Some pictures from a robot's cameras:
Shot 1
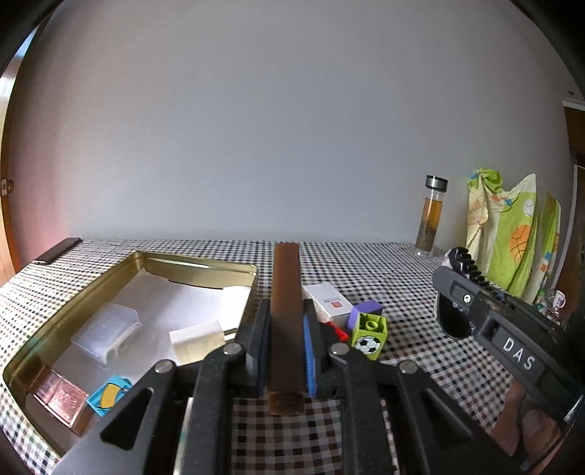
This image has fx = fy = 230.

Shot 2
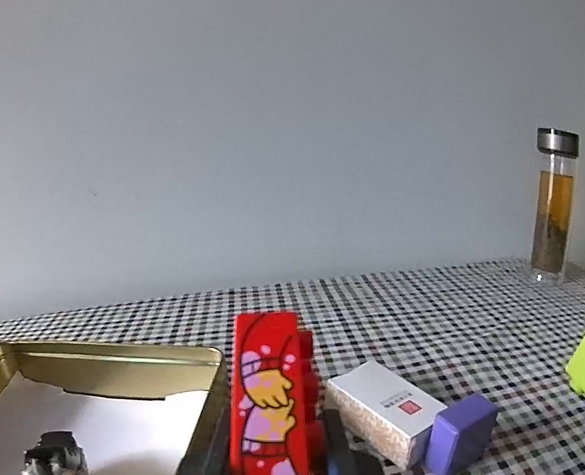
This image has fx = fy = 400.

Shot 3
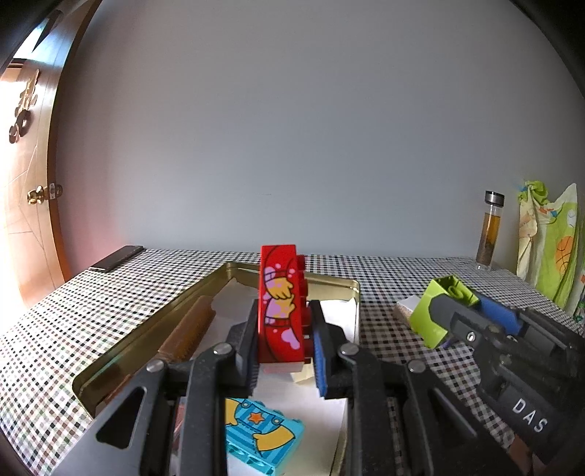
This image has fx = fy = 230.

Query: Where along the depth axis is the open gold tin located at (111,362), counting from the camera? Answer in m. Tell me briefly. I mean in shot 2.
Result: 0.232 meters or so.
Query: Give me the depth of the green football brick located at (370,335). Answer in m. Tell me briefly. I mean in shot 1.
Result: Looks like 0.189 meters.
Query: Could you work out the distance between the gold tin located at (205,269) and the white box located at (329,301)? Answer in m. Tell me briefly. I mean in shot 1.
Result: Just about 0.166 meters.
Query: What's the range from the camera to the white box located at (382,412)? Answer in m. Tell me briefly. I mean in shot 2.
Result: The camera is 0.197 meters from the white box located at (382,412).
